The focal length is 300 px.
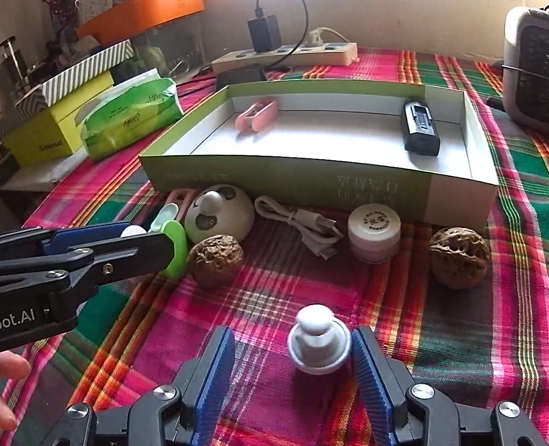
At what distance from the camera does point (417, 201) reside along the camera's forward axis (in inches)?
6.05

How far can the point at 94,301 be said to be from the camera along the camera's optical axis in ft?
0.56

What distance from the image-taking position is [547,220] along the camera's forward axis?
0.460 feet

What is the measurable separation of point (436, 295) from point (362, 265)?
4.1 cm

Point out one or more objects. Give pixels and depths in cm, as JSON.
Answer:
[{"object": "small white knobbed disc", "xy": [318, 344], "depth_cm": 10.5}]

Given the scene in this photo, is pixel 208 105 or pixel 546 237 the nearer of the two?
pixel 546 237

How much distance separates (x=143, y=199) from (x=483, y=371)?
0.861 ft

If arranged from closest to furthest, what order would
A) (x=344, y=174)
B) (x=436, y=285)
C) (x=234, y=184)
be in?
(x=436, y=285) → (x=344, y=174) → (x=234, y=184)

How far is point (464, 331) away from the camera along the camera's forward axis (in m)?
0.11

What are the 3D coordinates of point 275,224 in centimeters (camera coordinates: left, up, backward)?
(-0.1, -0.1, -18.5)

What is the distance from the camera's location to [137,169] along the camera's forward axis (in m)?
0.29

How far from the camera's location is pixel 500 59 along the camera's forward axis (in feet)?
1.33

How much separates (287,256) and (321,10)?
57.4cm

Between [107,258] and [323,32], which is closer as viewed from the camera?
[107,258]

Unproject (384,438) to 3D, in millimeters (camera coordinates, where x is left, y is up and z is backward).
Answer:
(-29, -56, -62)

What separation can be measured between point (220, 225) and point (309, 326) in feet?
0.29

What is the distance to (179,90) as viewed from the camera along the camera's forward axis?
0.49m

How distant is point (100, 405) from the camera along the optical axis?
0.383 ft
